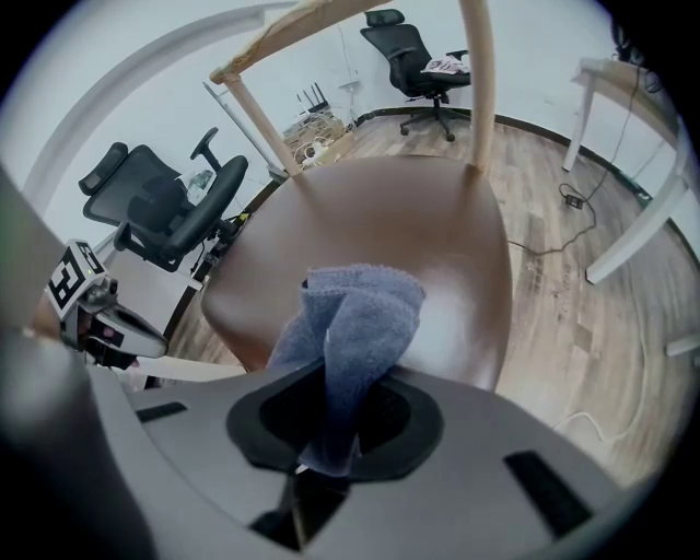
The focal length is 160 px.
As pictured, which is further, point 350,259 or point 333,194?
point 333,194

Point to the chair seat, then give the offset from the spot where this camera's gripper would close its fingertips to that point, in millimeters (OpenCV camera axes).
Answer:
(417,230), offset (81, -102, 40)

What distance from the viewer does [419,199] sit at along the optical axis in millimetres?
162

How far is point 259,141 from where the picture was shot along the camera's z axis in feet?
3.316

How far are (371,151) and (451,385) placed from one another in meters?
1.443

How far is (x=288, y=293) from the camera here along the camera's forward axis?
0.557ft

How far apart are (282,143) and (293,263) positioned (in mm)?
267

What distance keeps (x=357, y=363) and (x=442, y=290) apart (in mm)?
87

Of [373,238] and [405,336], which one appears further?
[373,238]

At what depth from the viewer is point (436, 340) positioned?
103 mm

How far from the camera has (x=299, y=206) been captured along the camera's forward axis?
24.0cm

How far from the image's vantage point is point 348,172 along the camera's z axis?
0.781 feet

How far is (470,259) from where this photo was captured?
11.7 cm

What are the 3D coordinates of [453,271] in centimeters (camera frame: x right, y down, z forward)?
(9.1, -0.8, 11.8)

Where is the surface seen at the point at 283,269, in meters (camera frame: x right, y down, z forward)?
(-0.066, -0.014, 0.189)

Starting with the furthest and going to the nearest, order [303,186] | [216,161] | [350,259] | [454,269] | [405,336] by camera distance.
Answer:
[216,161], [303,186], [350,259], [454,269], [405,336]

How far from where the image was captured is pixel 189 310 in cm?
104.2

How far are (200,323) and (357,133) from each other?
211.4 cm

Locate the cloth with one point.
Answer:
[352, 318]
